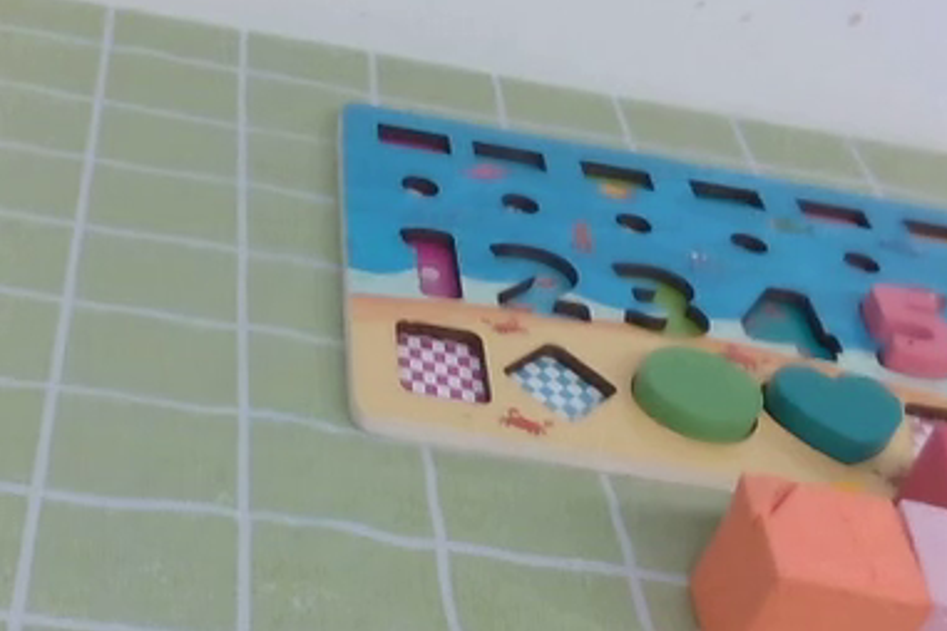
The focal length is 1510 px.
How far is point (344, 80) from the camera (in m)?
0.540
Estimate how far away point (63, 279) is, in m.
0.403
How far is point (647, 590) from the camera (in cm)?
35.1
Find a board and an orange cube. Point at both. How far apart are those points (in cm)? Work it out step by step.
Board: at (523, 267), depth: about 45.4 cm
Orange cube: at (811, 594), depth: about 31.2 cm
Gap across the image: about 9.6 cm
Depth gap = 45.4 - 31.2 = 14.2 cm
Distance = sqrt(gap across the image^2 + depth gap^2) = sqrt(9.6^2 + 14.2^2) = 17.1 cm
